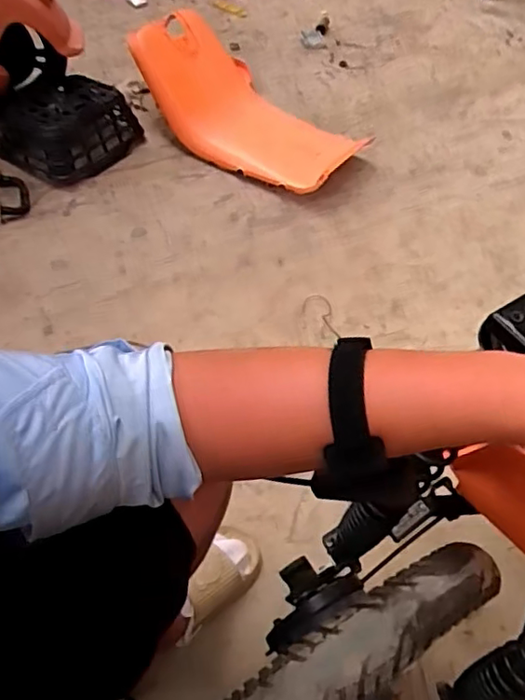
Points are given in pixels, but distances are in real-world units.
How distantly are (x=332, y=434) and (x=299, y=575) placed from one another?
0.369 m

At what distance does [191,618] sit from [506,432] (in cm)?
60.0

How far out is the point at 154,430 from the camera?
349mm

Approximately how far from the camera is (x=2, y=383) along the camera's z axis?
12.15 inches

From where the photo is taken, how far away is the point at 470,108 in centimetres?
188.8

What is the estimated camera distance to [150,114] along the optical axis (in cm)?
166.4

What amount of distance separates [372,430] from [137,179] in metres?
1.301

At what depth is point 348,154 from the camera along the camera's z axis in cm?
151.3

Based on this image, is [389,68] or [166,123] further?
[389,68]

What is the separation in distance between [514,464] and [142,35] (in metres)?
1.342

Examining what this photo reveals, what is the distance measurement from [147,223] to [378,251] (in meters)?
0.558

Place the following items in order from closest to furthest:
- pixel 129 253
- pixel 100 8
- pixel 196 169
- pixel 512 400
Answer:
pixel 512 400, pixel 129 253, pixel 196 169, pixel 100 8

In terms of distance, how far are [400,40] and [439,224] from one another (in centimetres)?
98.2

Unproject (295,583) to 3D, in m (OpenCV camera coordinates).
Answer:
(0.038, 0.271, 0.673)

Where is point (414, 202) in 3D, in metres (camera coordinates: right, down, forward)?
(0.401, -0.388, 1.567)

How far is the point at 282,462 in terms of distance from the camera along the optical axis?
1.230ft

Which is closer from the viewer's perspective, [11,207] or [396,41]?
[11,207]

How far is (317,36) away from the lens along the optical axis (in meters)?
2.074

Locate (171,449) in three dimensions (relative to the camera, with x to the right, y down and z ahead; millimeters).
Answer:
(-55, 61, 353)

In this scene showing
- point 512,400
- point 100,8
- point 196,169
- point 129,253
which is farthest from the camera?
point 100,8

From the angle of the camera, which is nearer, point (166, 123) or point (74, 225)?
point (74, 225)

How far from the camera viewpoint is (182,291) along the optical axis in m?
1.233

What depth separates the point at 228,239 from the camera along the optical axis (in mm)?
1385
